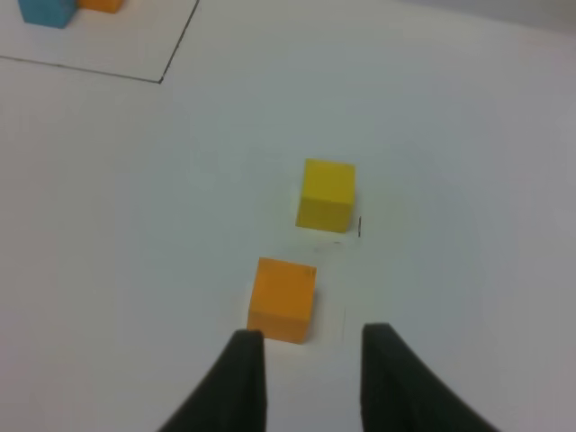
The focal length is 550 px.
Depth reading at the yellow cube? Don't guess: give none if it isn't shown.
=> About 41.0 centimeters.
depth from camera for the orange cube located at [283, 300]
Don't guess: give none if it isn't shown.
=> About 35.4 centimeters.
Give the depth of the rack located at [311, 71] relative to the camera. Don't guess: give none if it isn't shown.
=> none
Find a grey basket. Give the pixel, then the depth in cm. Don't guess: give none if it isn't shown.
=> none
